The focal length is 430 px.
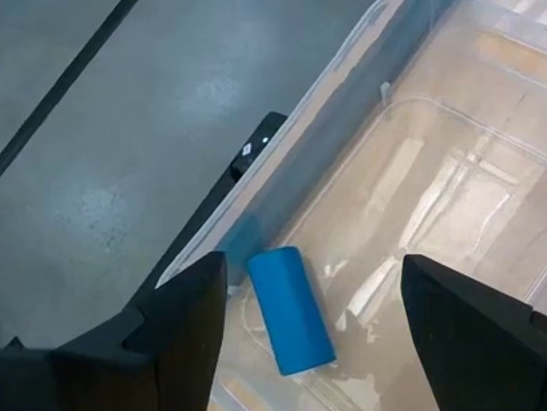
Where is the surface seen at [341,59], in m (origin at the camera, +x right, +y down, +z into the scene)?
(0.031, -0.066, 0.197)

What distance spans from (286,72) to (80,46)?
836 mm

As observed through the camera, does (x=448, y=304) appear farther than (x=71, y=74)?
No

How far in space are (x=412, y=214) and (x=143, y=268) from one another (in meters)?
1.151

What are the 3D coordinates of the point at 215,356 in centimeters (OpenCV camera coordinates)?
(-1.3, 3.3, 9.5)

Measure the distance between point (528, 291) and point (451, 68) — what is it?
0.439 ft

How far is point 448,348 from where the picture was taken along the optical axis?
0.083m

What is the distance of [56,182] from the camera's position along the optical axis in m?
1.459

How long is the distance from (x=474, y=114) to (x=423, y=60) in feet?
0.153

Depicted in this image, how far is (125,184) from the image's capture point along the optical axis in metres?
1.381

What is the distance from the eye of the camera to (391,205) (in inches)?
9.82

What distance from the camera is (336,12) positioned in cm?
132.9

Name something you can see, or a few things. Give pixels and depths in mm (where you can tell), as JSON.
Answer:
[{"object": "blue cylinder block", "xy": [290, 308], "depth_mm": 217}, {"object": "clear bin", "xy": [475, 182]}]

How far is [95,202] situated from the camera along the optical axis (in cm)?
139.2

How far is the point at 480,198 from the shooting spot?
23.8cm

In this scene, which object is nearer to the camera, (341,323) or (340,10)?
(341,323)

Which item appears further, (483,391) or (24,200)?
(24,200)

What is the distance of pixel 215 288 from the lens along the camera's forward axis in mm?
91
